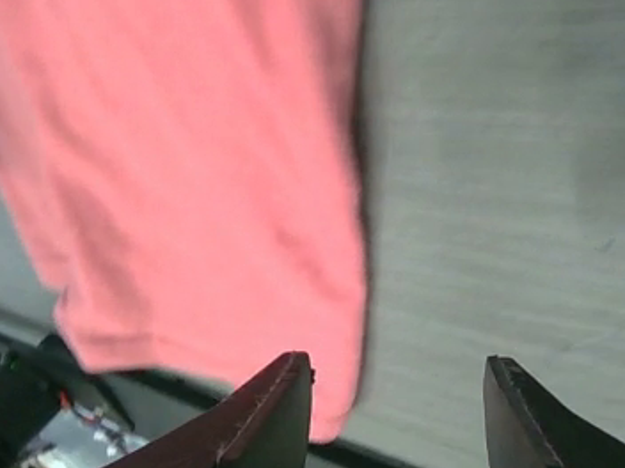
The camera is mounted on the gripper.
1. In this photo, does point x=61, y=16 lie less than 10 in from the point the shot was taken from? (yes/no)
yes
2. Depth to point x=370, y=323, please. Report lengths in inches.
Depth: 10.2 in.
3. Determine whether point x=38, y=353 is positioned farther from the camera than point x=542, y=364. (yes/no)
yes
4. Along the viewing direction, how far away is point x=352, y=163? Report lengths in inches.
It's roughly 7.6 in from the lens.
